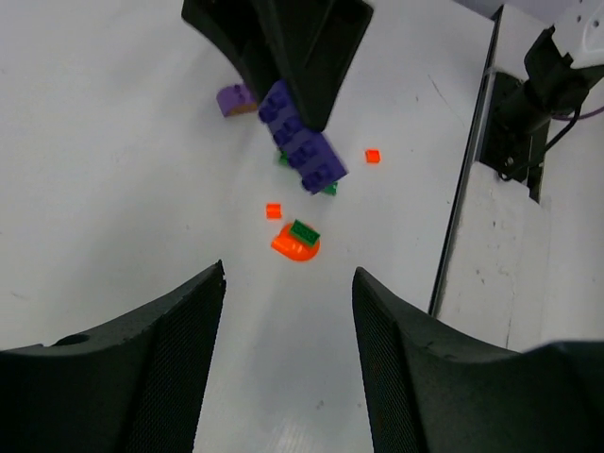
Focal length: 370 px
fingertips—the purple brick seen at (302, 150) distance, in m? Around 0.085 metres
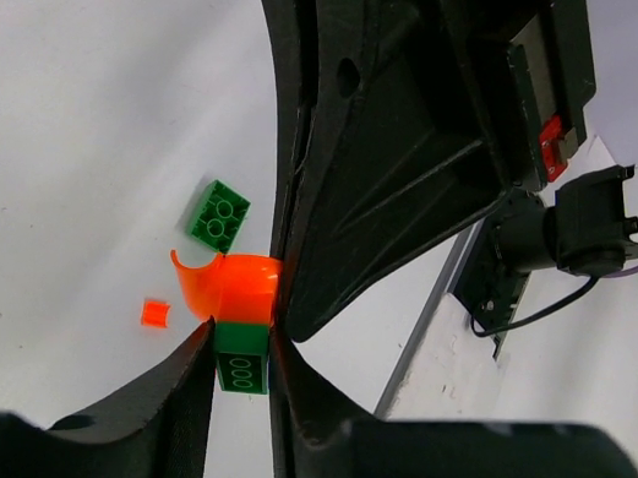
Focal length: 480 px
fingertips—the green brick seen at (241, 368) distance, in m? Around 0.011 metres
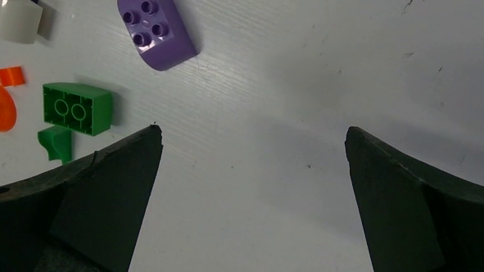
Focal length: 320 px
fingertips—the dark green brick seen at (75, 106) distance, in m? Around 0.169 metres
